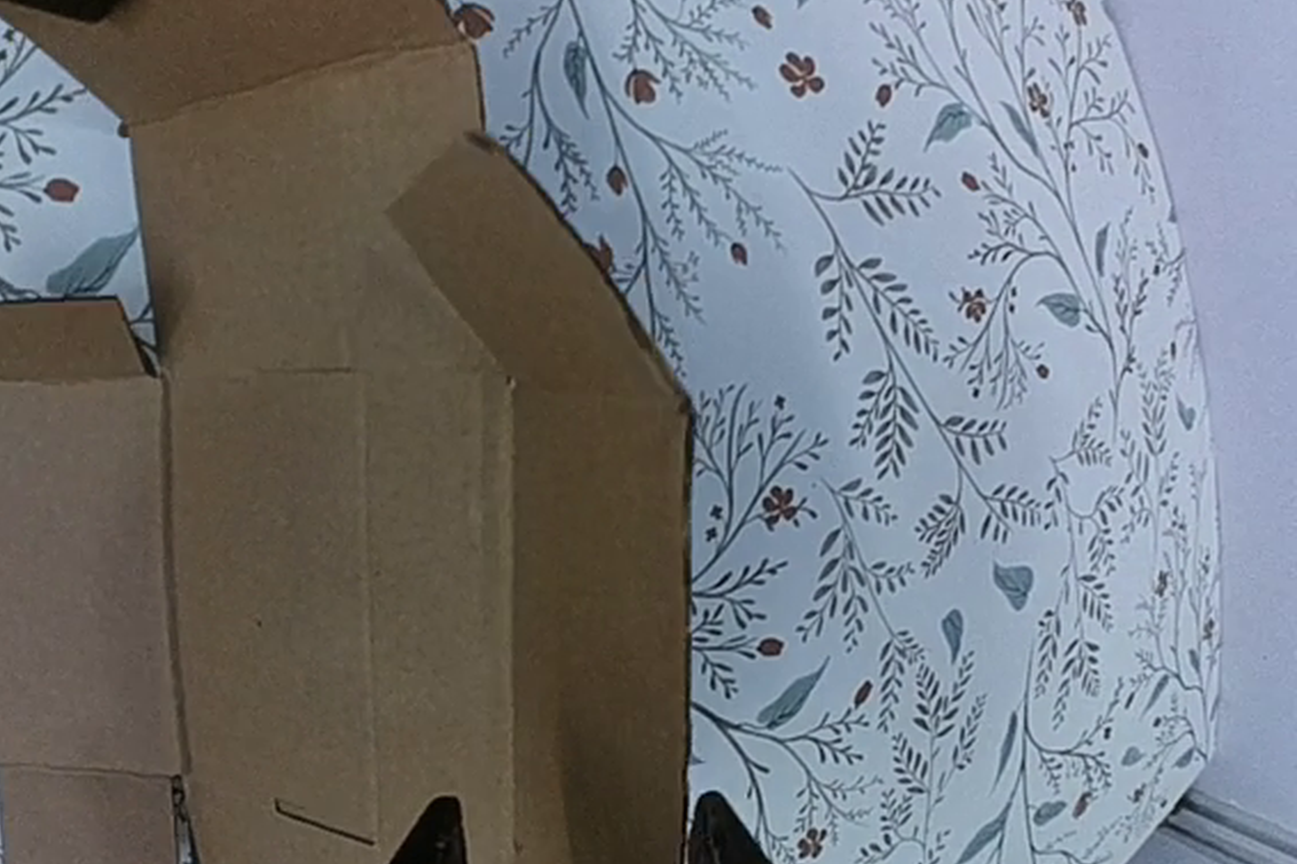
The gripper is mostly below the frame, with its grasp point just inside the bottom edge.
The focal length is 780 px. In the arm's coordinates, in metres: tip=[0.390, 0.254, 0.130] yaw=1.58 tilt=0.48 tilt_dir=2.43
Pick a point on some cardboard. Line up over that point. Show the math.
Cardboard: at (347, 569)
Going straight down, the gripper lands at: (488, 691)
Gap right in the picture ~ -0.023 m
Gap up in the picture ~ 0.018 m
Picture right, in the arm's axes = (cos(yaw), sin(yaw)) = (cos(1.58), sin(1.58)) = (-0.009, 1.000)
Picture up, in the arm's axes = (-sin(yaw), cos(yaw)) = (-1.000, -0.009)
Move = gap right * picture right + gap up * picture up = -0.023 * (-0.009, 1.000) + 0.018 * (-1.000, -0.009) = (-0.018, -0.023) m
New position = tip + move = (0.390, 0.254) + (-0.018, -0.023) = (0.372, 0.231) m
Distance to move = sqrt((-0.018)**2 + (-0.023)**2) = 0.029 m
Lined up to begin with (within 0.02 m)? 0.029 >= 0.02, so no
